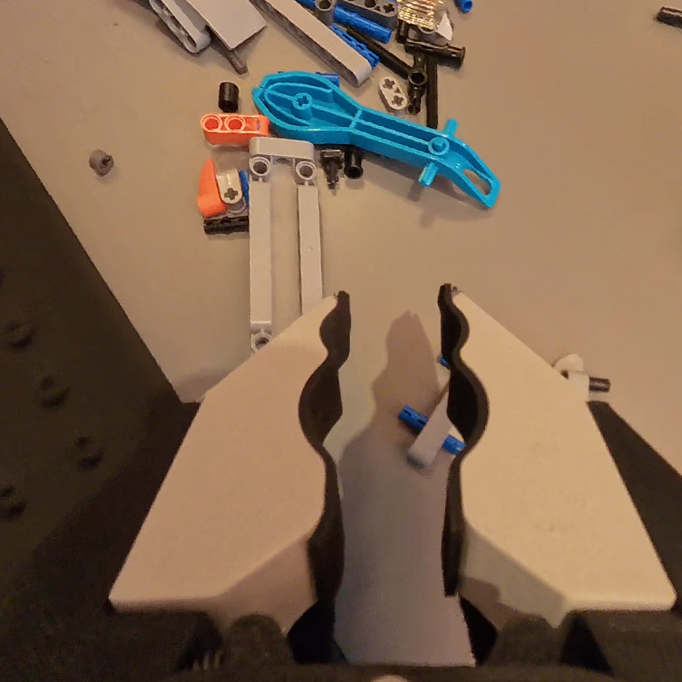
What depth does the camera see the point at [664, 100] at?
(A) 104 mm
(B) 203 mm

(B) 203 mm

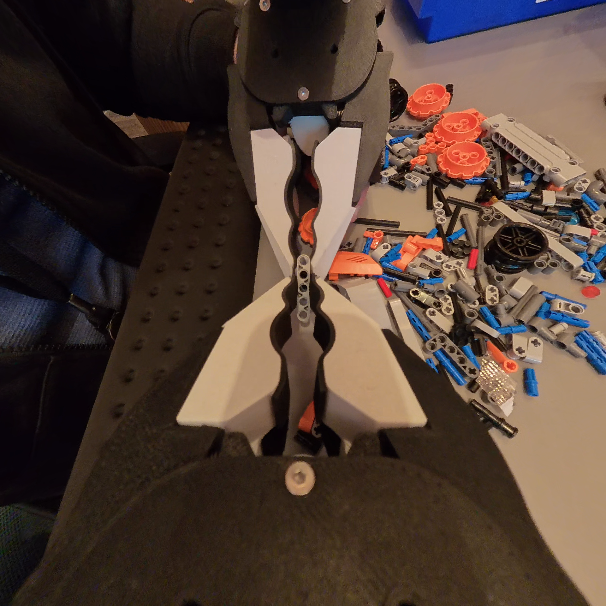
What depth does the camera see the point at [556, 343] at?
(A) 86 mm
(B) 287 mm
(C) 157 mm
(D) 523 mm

(C) 157 mm

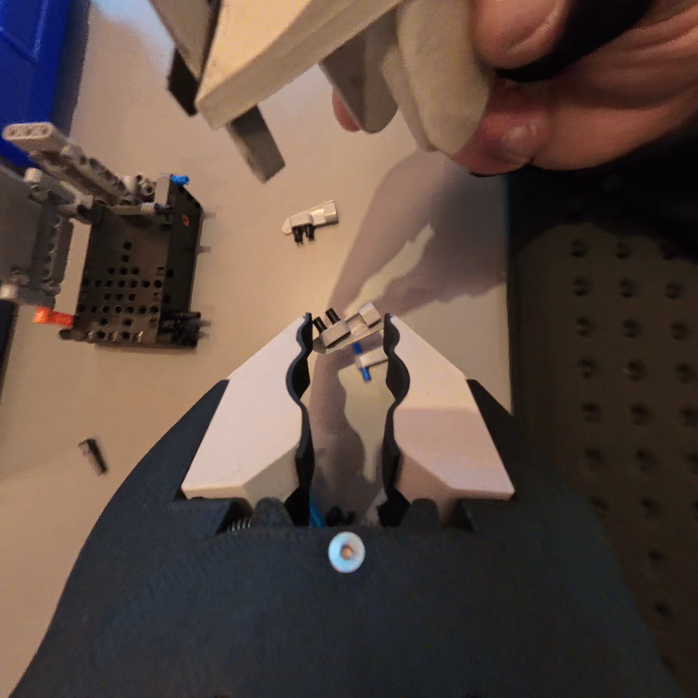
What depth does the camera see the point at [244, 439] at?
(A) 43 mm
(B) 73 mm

(B) 73 mm

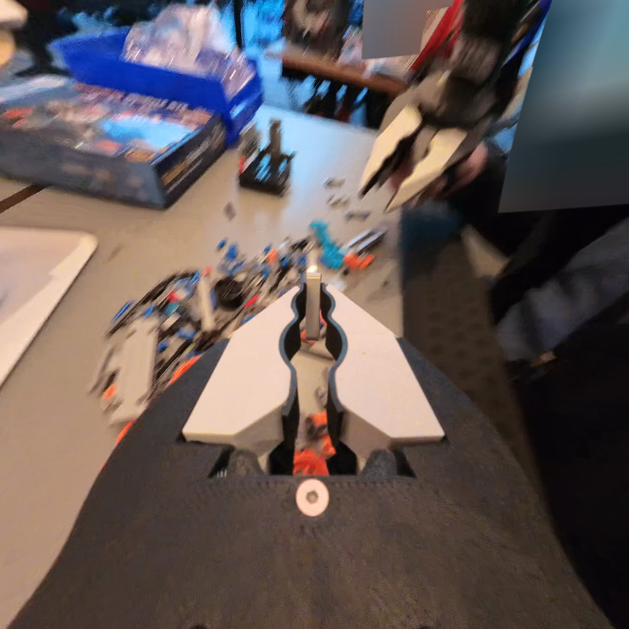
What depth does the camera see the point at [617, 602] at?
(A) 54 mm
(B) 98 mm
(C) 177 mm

(C) 177 mm

